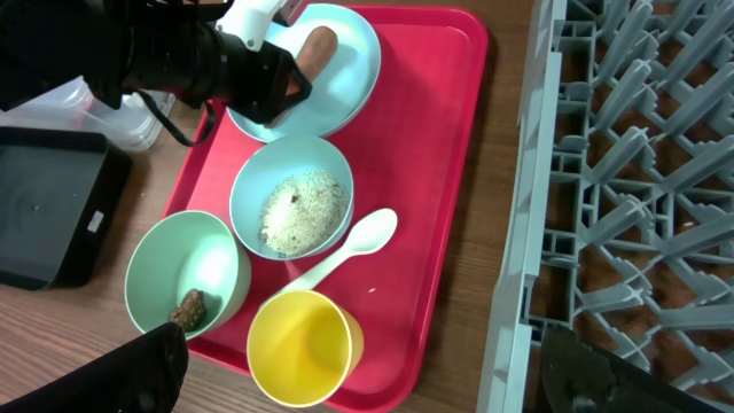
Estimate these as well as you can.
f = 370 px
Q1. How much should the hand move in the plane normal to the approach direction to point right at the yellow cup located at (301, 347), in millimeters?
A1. left by 54 mm / down by 172 mm

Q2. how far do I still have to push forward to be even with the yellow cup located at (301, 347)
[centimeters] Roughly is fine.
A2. around 17 cm

